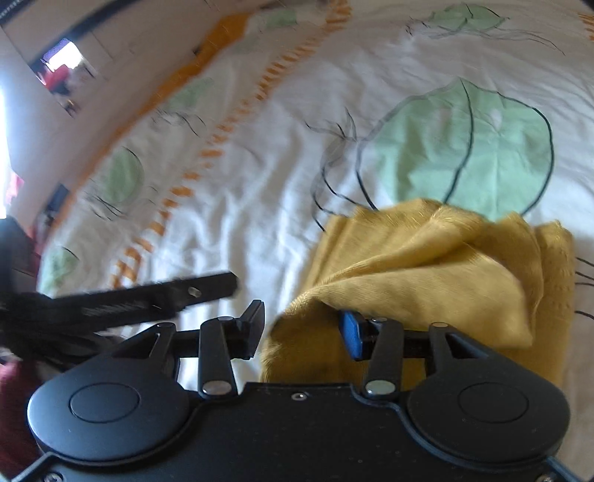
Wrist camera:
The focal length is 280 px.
From the viewpoint of this photo, the point at <498, 79> is 27.0cm away.
Out of the point at <242, 342> and the point at <243, 220>, closest to the camera is the point at <242, 342>.
In camera coordinates, the point at <387, 234> has a depth of 23.0cm.
Measured in 3D, the distance from the point at <355, 64> to the point at <337, 120> is 19.9cm.
The range from the camera to the point at <355, 39> is 54.2cm.
